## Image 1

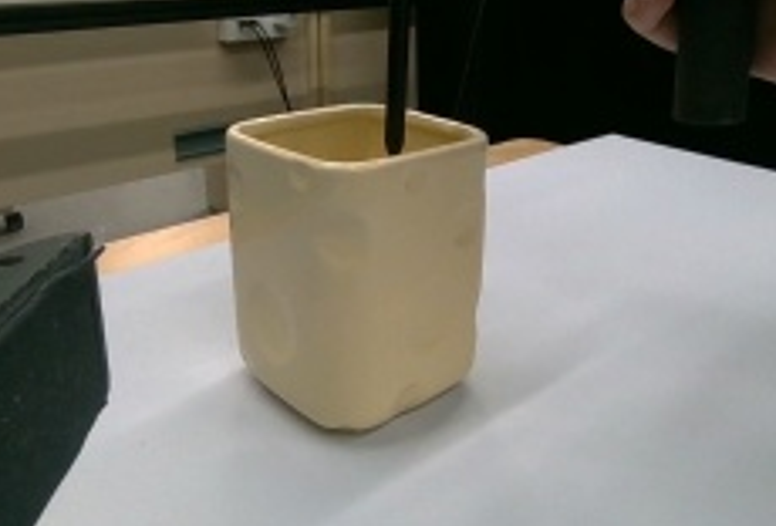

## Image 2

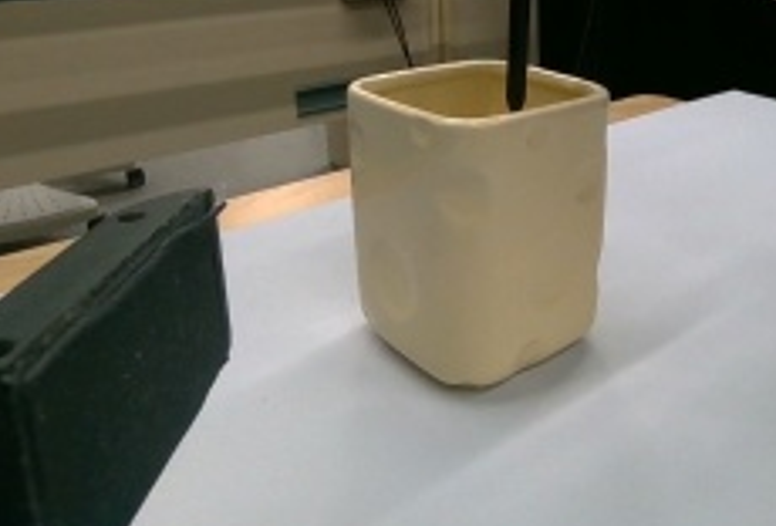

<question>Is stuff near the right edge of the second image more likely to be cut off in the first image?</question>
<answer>No</answer>
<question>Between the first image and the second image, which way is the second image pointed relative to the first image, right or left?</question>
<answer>Left</answer>
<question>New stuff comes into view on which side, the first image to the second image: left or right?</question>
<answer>Left</answer>
